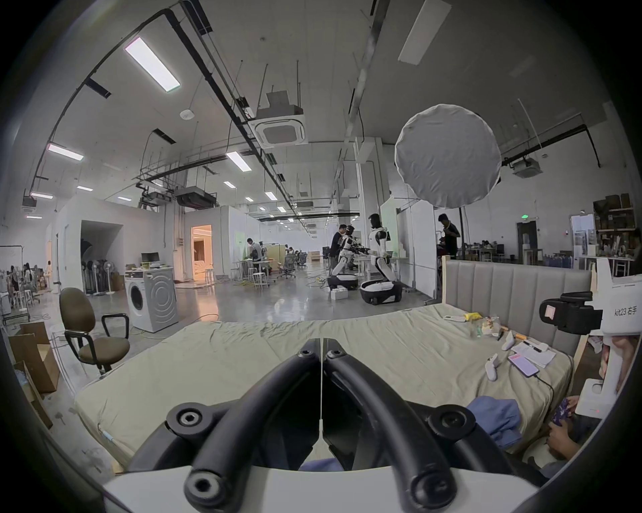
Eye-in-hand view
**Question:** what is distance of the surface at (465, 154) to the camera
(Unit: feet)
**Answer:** 3.1

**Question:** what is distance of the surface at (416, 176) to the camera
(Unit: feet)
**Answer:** 4.2

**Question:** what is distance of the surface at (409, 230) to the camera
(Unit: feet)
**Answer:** 12.3

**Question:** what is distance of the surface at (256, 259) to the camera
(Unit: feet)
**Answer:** 20.8

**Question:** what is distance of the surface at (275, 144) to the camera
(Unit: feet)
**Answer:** 11.4

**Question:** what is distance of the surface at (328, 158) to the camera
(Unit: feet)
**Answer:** 23.8

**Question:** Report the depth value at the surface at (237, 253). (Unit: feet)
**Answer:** 23.1

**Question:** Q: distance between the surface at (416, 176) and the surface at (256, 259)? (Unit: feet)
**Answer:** 19.4

